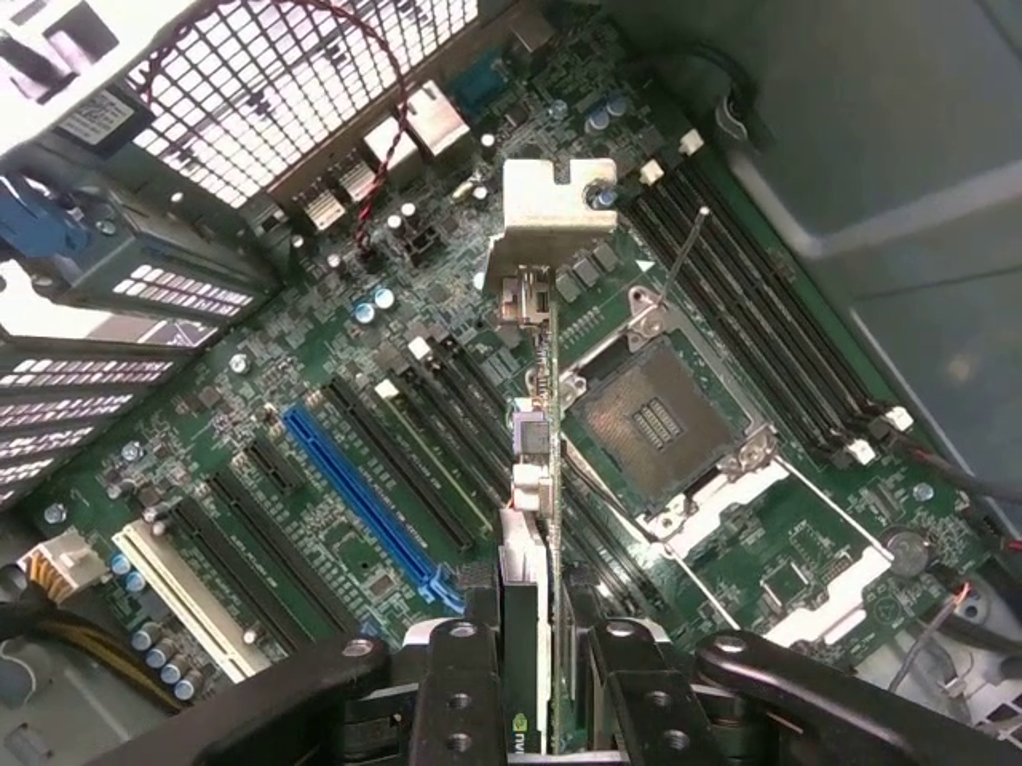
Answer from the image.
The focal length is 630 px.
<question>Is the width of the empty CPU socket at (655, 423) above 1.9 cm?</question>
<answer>Yes.</answer>
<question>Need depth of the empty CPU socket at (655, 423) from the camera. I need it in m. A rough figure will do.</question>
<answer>0.27 m.</answer>
